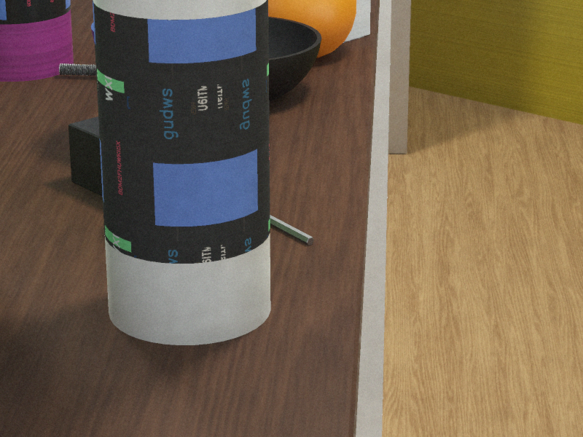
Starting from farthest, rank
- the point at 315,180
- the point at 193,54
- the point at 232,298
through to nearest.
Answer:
the point at 315,180, the point at 232,298, the point at 193,54

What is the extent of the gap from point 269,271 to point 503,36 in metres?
3.201

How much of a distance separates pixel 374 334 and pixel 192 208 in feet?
2.827

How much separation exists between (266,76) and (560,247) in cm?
247.9

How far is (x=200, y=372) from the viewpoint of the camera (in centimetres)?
68.9

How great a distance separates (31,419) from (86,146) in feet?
0.849

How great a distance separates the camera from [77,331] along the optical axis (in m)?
0.726

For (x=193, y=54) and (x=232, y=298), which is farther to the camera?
(x=232, y=298)

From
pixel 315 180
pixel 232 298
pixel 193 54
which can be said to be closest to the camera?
pixel 193 54

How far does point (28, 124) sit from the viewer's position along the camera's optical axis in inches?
39.19

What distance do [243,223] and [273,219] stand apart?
137 mm

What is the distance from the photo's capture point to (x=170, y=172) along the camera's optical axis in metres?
0.681

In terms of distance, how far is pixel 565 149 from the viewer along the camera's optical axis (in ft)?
11.924

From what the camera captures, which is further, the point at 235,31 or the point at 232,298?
the point at 232,298

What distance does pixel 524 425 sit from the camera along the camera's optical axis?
8.105 feet

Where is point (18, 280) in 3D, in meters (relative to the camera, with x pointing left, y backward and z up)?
(0.133, -0.777, -0.030)

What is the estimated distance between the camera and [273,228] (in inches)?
32.99

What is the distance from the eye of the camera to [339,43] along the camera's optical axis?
1108 millimetres

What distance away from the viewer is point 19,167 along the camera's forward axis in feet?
3.029

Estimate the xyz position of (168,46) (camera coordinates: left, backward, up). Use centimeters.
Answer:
(5.1, -66.0, 7.1)

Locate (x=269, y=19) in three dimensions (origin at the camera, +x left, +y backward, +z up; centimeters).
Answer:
(1.5, -107.6, 13.5)

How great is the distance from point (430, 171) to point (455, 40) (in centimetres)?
56.5

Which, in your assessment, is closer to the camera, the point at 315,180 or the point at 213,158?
the point at 213,158
